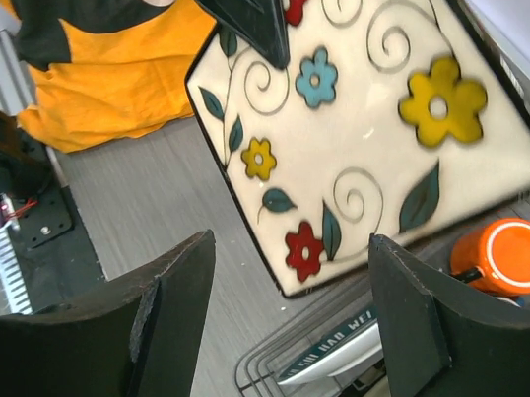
Query: how far in front of the tool tip is the orange mug, along the approach
I need it in millimetres.
Result: 129 mm
Query: how far in front of the tool tip is the square cream plate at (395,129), along the approach
I need it in millimetres.
Result: 88 mm
Query: Determine the left-right offset of the orange mug from the fingertips. I need it in millimetres.
Result: 226 mm right
Query: Is the square cream plate on the gripper's line, within 30 mm? True or false?
Result: False
